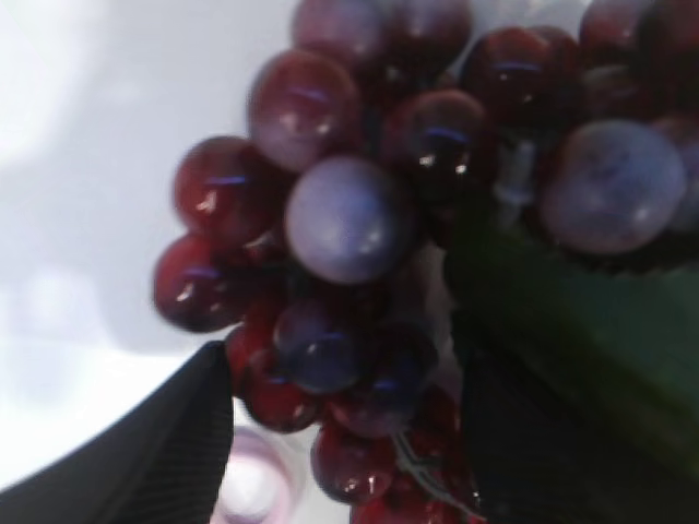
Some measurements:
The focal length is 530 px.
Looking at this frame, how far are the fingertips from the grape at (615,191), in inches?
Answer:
approx 2.8 inches
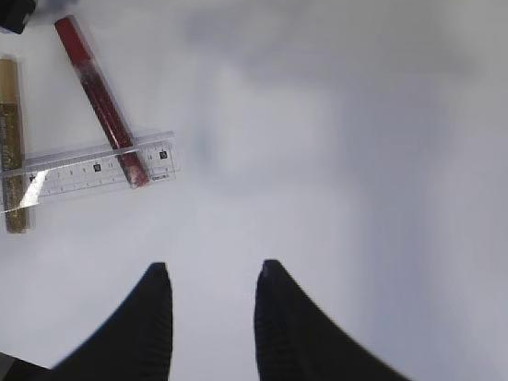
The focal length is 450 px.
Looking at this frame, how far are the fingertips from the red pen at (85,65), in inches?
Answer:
approx 9.8 inches
